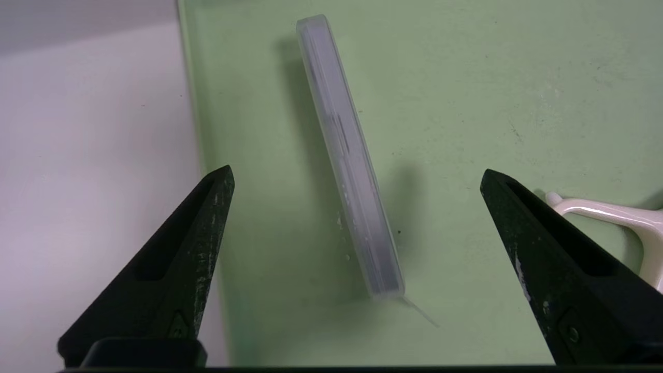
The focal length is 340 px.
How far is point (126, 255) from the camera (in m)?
0.168
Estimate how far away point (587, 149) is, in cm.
16.6
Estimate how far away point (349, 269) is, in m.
0.162
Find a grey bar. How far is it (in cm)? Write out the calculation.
Pixel: (350, 161)
Edge pixels: (331, 163), (367, 153)
Apparent size = √((367 - 331)² + (163 - 153)²) = 37 px
Real size ≈ 1.5 cm
Distance = focal length · real size / apparent size = 340 · 1.5 / 37 = 13.8 cm
